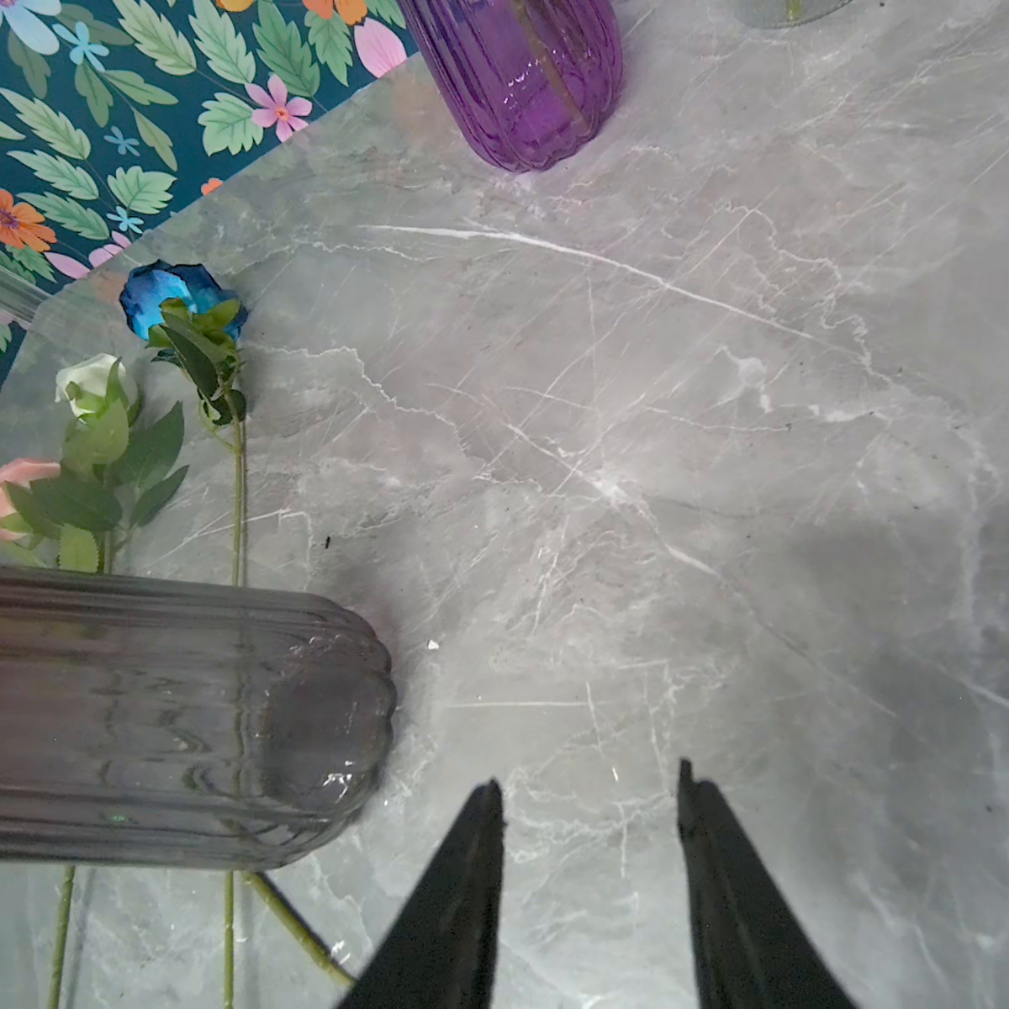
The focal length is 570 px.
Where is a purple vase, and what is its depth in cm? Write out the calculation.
Position in the image: (526, 65)
Edges: (439, 85), (619, 85)
Apparent size = 619 - 439 = 180 px
True size ≈ 10.1 cm
Depth = focal length × true size / apparent size = 570 × 10.1 / 180 = 32.0 cm
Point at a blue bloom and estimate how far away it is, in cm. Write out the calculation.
Position in the image: (161, 282)
Edges: (124, 311), (209, 272)
Apparent size = √((209 - 124)² + (311 - 272)²) = 94 px
True size ≈ 6.4 cm
Depth = focal length × true size / apparent size = 570 × 6.4 / 94 = 38.8 cm
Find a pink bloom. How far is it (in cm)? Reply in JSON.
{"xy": [380, 50], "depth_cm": 51.1}
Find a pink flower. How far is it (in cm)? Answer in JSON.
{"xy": [279, 110], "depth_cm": 55.2}
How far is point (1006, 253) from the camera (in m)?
0.205
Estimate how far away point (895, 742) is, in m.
0.168
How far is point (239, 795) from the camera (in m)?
0.201
